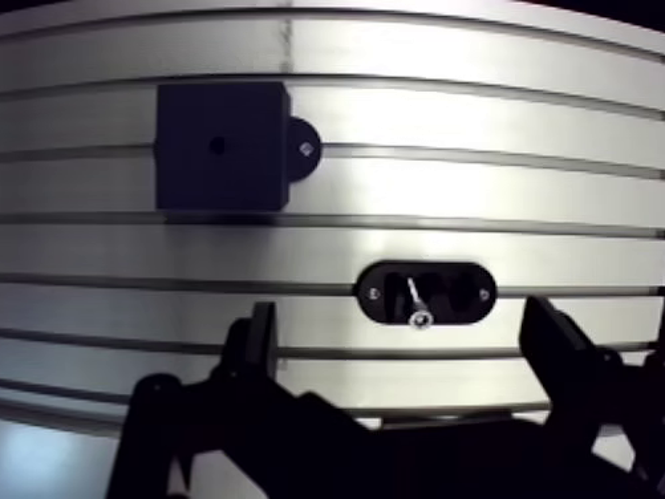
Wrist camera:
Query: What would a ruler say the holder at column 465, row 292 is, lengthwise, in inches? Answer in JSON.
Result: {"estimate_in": 4.1}
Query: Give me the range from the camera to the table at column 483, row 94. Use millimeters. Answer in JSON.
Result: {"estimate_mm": 344}
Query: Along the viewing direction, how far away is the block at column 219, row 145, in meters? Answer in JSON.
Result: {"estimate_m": 0.285}
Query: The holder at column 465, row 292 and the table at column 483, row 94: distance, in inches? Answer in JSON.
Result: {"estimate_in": 5.7}
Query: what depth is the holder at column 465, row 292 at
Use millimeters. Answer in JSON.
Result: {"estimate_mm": 343}
